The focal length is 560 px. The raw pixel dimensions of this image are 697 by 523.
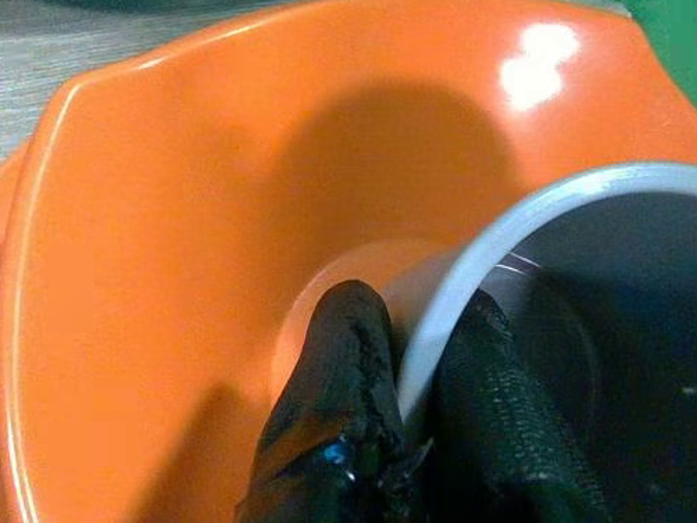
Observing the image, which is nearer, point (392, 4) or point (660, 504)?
point (660, 504)

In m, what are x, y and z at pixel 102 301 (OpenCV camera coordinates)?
(-0.046, 0.008, 0.107)

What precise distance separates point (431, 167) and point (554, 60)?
0.140ft

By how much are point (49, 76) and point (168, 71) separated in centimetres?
7.5

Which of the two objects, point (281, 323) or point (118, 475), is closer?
point (118, 475)

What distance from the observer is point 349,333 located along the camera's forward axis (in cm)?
6.8

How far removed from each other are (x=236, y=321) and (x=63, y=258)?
0.044 metres

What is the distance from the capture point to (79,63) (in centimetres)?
17.0

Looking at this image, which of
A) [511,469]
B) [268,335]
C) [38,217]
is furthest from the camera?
[268,335]

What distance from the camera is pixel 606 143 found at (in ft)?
0.499

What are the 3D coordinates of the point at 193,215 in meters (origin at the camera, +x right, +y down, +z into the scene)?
(-0.034, -0.010, 0.124)

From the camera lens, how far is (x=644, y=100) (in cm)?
15.2

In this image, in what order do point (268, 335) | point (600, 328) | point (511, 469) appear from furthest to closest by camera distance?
point (268, 335) → point (600, 328) → point (511, 469)

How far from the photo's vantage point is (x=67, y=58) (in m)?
0.170

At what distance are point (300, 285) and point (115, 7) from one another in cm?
11.0

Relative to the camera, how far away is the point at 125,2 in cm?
18.1

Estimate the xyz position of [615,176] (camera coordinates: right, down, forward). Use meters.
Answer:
(0.033, -0.010, 0.068)

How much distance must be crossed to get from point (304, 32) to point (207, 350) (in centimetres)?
7.5

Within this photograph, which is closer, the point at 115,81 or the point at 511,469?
the point at 511,469

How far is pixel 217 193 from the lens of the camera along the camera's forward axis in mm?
128

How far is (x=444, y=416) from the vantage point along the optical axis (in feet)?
0.200

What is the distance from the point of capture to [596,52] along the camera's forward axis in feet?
0.486
